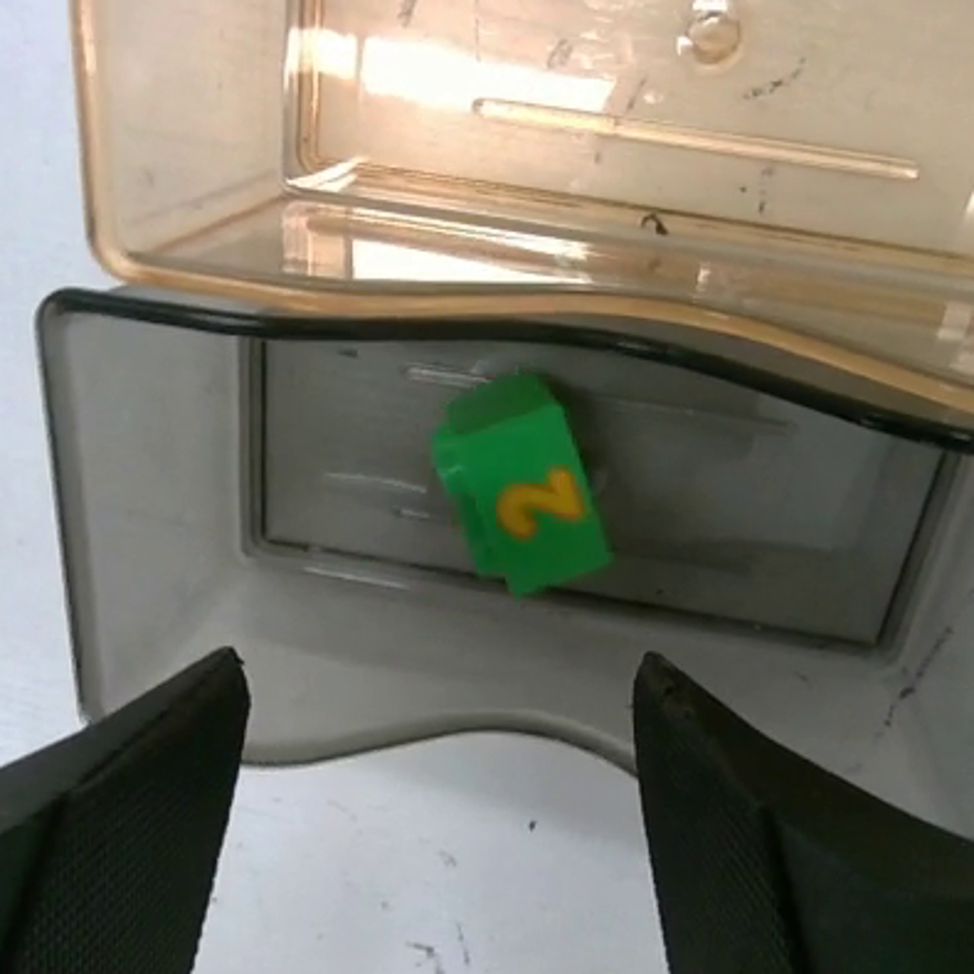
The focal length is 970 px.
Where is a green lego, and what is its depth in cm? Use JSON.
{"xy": [506, 454], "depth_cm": 17.0}
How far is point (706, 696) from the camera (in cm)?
12.6
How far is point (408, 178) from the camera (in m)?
0.181
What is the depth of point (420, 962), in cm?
28.4
